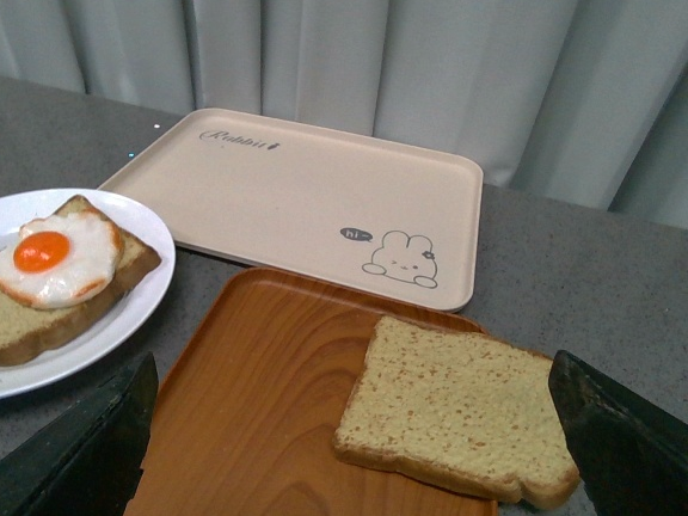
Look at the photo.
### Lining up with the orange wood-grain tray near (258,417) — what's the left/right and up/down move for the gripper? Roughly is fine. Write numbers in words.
Four centimetres to the left, eighteen centimetres down

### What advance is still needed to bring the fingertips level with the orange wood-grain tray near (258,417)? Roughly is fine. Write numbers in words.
Fifteen centimetres

